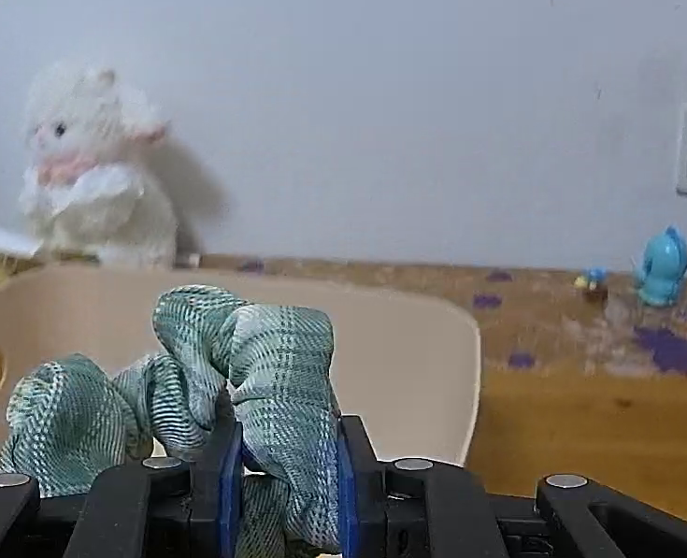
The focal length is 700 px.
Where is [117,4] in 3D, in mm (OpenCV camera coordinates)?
(-226, -280, 643)

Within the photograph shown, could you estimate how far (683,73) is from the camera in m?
0.592

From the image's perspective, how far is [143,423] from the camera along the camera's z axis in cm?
14.2

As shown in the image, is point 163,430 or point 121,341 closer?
point 163,430

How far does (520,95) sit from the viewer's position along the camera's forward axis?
62.9cm

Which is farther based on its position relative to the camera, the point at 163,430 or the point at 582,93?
the point at 582,93

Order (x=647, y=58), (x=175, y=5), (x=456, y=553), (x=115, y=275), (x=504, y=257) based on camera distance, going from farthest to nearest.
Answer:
(x=504, y=257)
(x=175, y=5)
(x=647, y=58)
(x=115, y=275)
(x=456, y=553)

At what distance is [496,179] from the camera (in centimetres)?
66.5

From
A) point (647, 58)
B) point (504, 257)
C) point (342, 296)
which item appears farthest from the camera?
point (504, 257)

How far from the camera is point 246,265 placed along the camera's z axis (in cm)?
71.6

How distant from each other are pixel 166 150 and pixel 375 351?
1.338 feet

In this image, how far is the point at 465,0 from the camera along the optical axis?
1.964ft

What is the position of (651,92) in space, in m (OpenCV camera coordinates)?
(0.296, -0.177, 0.605)

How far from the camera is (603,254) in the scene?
67.8 cm

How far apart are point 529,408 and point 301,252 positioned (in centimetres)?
32.9

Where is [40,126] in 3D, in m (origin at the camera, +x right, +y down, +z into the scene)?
(-0.282, -0.143, 0.599)

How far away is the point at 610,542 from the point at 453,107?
605 mm

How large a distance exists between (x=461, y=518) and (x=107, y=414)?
82 millimetres

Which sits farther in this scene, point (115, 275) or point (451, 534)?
point (115, 275)

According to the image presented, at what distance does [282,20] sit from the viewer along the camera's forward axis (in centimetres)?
63.1

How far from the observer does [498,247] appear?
69.4 centimetres

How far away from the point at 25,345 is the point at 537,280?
1.530ft

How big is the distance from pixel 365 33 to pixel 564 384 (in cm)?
36.1
